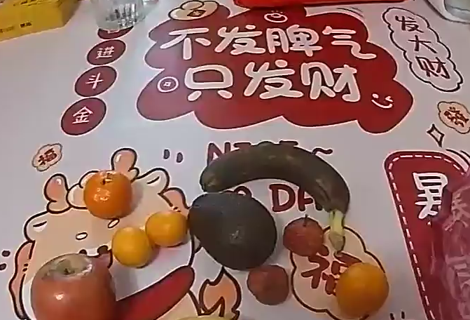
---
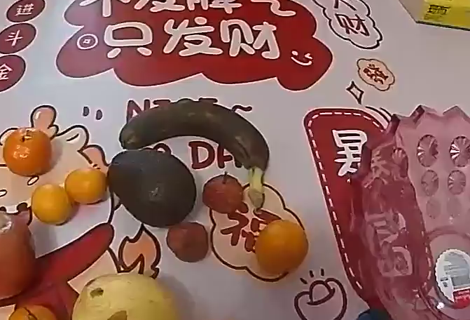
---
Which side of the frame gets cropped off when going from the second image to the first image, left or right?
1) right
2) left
1

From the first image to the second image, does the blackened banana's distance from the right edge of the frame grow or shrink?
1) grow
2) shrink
1

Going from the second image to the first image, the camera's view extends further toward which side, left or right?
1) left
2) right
1

